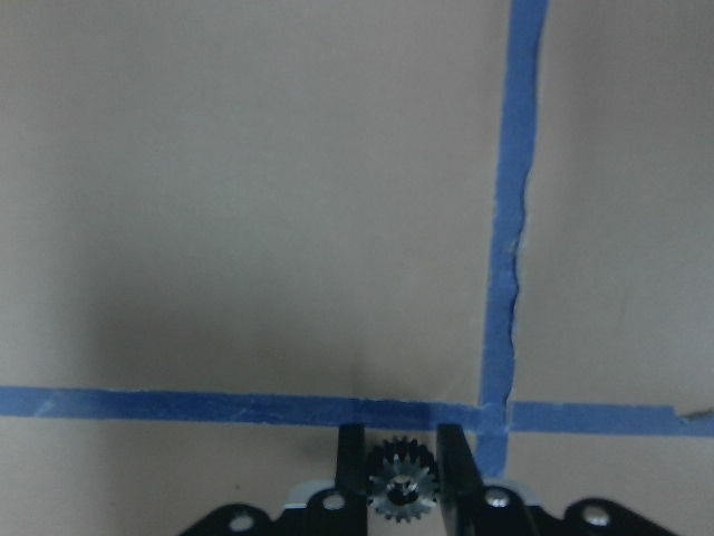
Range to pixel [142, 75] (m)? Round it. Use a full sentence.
Seen from the camera, pixel [142, 75] lies at a depth of 0.14m.

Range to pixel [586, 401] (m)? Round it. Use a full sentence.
Seen from the camera, pixel [586, 401] lies at a depth of 0.16m.

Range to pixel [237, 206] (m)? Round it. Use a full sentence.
Seen from the camera, pixel [237, 206] lies at a depth of 0.15m.

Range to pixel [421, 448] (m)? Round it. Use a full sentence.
Seen from the camera, pixel [421, 448] lies at a depth of 0.15m.

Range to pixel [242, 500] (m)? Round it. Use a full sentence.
Seen from the camera, pixel [242, 500] lies at a depth of 0.17m.

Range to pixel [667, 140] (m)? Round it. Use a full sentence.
Seen from the camera, pixel [667, 140] lies at a depth of 0.14m.

